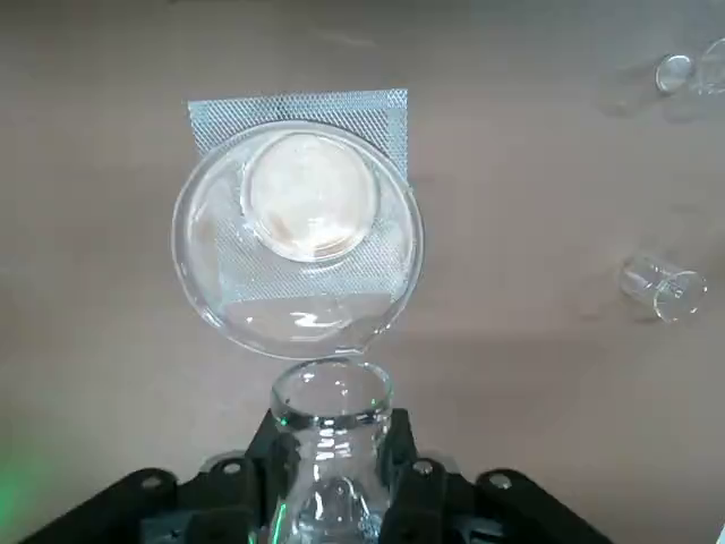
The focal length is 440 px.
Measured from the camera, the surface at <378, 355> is 46 cm away.
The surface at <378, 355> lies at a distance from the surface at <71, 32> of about 39 cm.
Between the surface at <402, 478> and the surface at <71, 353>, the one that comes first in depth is the surface at <402, 478>.
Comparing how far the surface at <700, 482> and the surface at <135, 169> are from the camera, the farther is the surface at <700, 482>.
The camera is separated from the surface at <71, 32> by 34 cm.
